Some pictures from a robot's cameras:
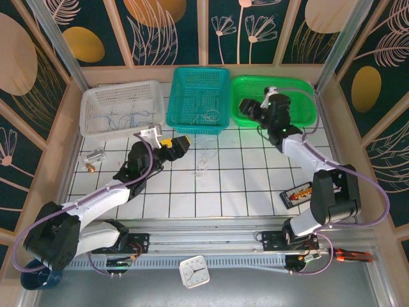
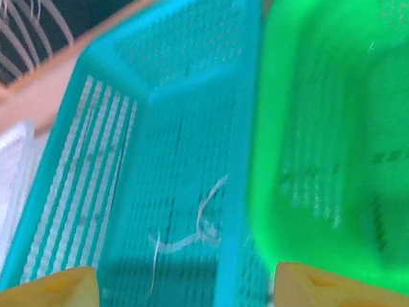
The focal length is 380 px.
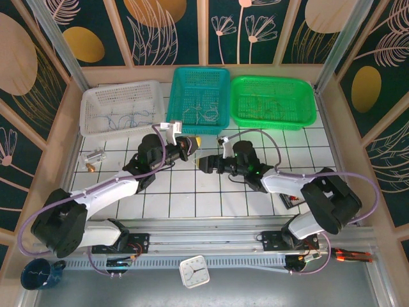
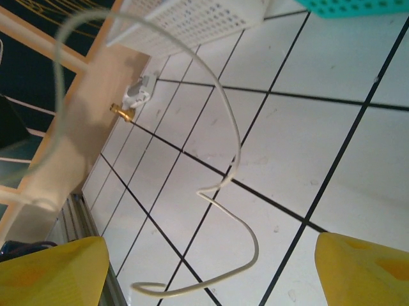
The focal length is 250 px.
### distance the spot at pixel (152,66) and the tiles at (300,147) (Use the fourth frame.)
About 43.3 cm

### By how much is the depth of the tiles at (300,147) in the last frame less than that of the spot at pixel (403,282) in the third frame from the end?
3.7 cm

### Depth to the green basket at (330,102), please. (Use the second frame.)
About 29.9 cm

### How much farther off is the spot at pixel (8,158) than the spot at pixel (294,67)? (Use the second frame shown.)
About 25.9 cm

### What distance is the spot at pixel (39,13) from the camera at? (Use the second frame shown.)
About 44.7 cm

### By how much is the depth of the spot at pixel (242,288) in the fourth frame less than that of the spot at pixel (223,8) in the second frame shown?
17.5 cm

